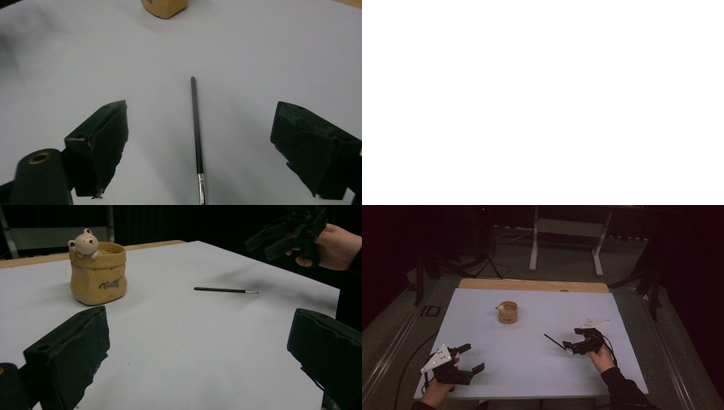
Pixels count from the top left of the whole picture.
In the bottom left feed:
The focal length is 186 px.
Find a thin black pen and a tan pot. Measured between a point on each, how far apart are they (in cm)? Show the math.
Thin black pen: at (224, 290), depth ≈ 39.0 cm
Tan pot: at (98, 272), depth ≈ 25.5 cm
Offset in the image plane ≈ 20.8 cm
Depth offset = 39.0 - 25.5 = 13.5 cm
Total distance = sqrt(offset in the image plane^2 + depth offset^2) = sqrt(20.8^2 + 13.5^2) = 24.8 cm
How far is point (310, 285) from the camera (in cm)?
50.7
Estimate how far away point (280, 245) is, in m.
0.304
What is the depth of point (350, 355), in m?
0.062
